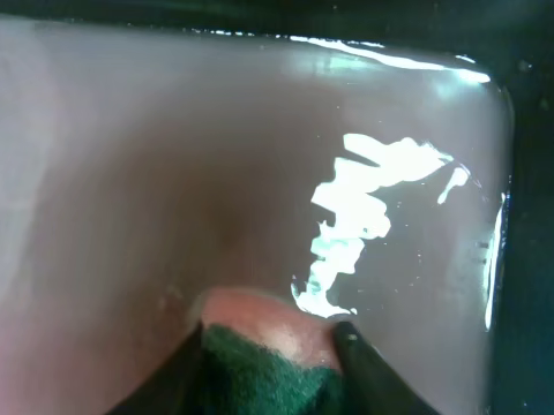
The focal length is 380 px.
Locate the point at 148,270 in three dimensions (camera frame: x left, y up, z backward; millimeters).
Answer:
(32, -16, -94)

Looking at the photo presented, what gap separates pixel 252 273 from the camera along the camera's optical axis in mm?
94

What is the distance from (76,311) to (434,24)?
0.360ft

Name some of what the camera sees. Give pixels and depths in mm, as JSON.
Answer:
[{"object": "green-backed sponge", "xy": [264, 369], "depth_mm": 79}]

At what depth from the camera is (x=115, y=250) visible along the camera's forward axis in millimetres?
94

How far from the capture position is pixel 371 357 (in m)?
0.072

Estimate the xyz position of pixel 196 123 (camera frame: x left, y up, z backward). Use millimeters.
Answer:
(20, 21, -94)

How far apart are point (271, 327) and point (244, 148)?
44mm

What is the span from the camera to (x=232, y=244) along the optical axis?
0.310 ft

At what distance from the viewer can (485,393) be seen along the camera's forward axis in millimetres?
93

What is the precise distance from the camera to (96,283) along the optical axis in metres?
0.094

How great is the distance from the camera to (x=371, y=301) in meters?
0.095

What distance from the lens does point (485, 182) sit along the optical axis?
0.309 ft

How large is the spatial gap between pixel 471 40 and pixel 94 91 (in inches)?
3.61

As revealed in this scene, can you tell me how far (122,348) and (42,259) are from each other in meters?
0.030
